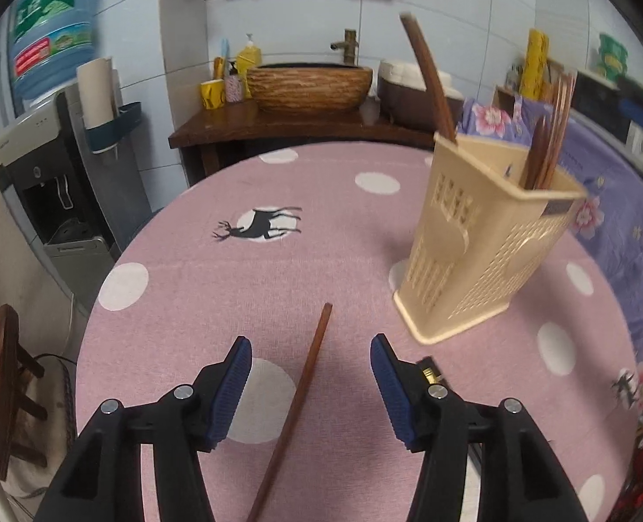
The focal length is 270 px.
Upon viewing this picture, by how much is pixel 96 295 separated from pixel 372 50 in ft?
4.483

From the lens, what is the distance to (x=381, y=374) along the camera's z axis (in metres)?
0.099

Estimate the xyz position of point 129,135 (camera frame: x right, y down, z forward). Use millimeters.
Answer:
(-580, -396, 599)

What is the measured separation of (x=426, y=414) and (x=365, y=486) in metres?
0.122

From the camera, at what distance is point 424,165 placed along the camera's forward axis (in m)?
0.467

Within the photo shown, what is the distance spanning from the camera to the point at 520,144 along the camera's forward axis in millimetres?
629

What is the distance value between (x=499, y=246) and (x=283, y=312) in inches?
6.94

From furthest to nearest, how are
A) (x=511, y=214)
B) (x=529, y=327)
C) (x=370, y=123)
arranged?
(x=370, y=123) > (x=529, y=327) > (x=511, y=214)

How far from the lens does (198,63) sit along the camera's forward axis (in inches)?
26.56

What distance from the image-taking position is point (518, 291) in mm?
257

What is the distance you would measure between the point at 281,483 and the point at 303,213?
288 mm

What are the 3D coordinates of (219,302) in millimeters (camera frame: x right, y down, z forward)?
(-93, 38, 232)

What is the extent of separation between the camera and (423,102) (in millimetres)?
559

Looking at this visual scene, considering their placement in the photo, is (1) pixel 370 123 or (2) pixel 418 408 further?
(1) pixel 370 123

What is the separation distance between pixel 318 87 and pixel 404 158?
0.305 metres

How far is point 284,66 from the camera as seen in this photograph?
75.4 cm

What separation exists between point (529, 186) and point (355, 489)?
281 millimetres

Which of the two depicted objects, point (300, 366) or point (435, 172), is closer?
point (435, 172)

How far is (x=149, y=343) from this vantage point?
7.64 inches

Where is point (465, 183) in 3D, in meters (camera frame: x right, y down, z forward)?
(0.079, -0.042, 0.127)

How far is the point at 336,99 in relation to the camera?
0.618m

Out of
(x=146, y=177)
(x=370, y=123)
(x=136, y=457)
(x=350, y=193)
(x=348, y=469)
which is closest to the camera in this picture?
(x=136, y=457)

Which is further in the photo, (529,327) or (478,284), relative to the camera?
(529,327)
